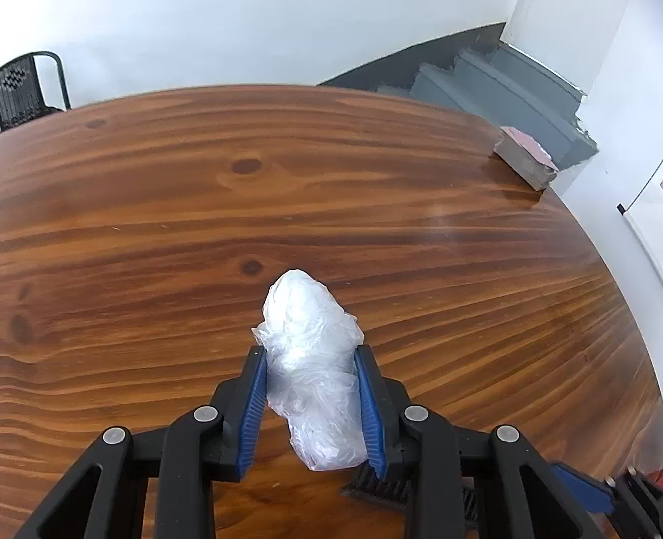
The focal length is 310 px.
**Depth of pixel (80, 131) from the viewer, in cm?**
25.1

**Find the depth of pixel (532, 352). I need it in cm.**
20.5

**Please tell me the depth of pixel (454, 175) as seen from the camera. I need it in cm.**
32.8

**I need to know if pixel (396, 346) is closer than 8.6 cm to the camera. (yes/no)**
no

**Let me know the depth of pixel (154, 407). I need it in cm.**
13.0

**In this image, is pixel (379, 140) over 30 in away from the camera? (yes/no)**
no

